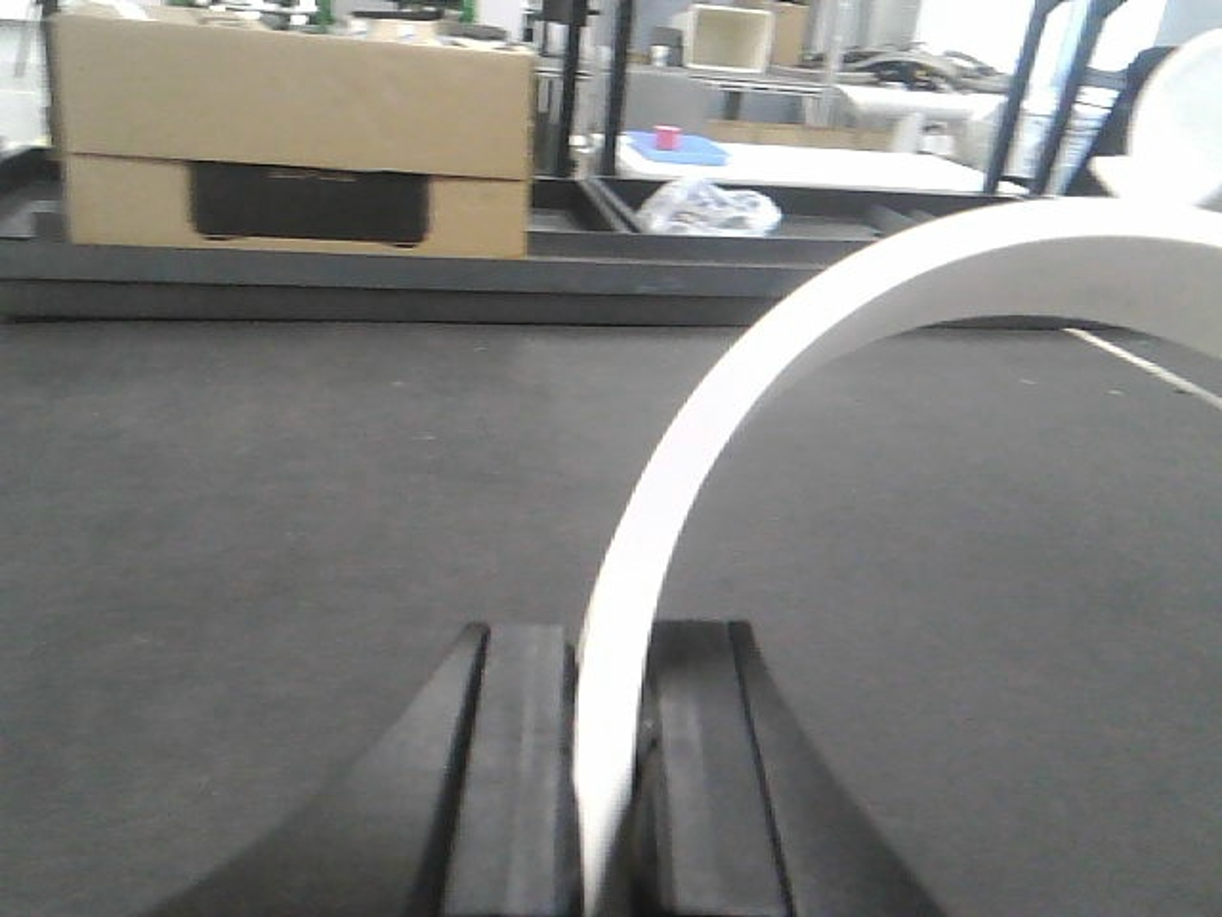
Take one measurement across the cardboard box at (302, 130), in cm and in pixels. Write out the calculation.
Actual span ≈ 45.8 cm
Opposite edges: (60, 122), (529, 139)
Span in the image = √((529 − 60)² + (139 − 122)²) = 469 px
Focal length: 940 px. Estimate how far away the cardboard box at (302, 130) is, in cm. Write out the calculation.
Depth = focal length × actual span ÷ span in the image = 940 × 45.8 ÷ 469 = 91.8 cm
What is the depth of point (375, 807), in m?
0.08
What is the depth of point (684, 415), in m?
0.12
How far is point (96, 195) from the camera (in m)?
0.95
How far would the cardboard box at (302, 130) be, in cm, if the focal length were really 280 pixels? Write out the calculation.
Depth = focal length × actual span ÷ span in the image = 280 × 45.8 ÷ 469 = 27.3 cm
